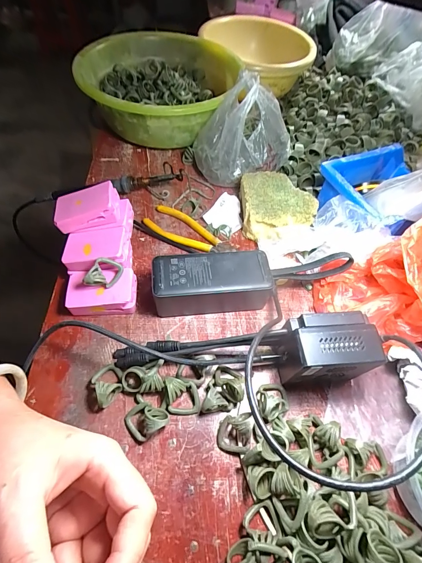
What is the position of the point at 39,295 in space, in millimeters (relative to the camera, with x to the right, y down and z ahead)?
(-800, 66, 1419)

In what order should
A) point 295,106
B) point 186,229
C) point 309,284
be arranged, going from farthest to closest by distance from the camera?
point 295,106 → point 186,229 → point 309,284

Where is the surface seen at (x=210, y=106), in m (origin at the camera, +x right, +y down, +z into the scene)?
(-0.001, -0.258, 0.450)

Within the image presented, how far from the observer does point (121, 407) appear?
296 mm

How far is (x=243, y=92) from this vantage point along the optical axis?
1.436ft

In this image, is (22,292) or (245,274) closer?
(245,274)

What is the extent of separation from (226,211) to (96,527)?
380mm

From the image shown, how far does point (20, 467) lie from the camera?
16.6 centimetres

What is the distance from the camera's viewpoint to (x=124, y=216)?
371 mm

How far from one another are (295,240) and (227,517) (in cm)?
30.7

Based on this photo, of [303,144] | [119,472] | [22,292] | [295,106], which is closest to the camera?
[119,472]

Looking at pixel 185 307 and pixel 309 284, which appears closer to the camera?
pixel 185 307

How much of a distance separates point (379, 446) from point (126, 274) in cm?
30.9

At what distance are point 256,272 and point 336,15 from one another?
804 mm

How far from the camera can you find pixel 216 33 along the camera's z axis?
64.5cm

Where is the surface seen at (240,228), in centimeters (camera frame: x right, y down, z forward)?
(4.2, -7.6, 43.6)

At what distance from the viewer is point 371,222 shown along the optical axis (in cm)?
35.8

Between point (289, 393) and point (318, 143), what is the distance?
40.7cm

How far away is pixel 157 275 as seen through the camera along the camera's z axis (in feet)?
1.060

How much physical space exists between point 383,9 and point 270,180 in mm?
498

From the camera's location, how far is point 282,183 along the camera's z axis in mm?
441

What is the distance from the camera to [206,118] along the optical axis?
0.472m

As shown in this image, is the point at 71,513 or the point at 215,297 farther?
the point at 215,297
